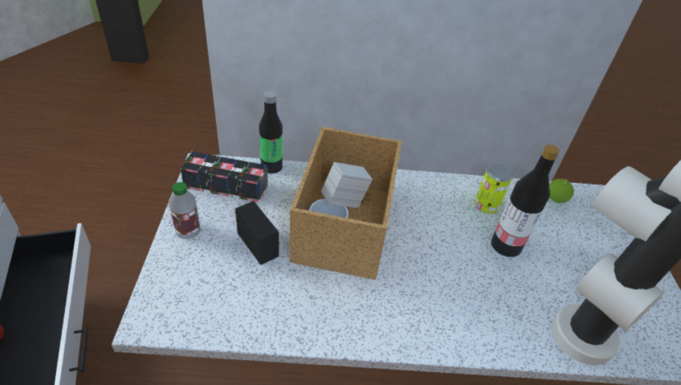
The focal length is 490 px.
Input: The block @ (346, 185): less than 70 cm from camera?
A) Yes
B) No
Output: B
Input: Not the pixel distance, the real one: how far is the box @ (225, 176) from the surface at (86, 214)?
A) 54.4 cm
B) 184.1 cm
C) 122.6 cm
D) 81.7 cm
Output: C
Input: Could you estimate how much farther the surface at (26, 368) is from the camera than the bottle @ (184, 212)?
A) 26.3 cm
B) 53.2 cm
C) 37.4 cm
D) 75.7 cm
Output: A
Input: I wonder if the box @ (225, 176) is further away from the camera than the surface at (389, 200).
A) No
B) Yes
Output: B
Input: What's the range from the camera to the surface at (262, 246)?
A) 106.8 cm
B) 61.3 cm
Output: A
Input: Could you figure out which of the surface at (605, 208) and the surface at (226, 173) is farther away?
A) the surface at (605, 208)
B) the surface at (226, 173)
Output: B
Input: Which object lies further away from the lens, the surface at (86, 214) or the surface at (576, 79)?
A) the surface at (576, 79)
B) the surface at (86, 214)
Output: B
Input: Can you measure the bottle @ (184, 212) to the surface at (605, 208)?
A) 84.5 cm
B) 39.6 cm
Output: A
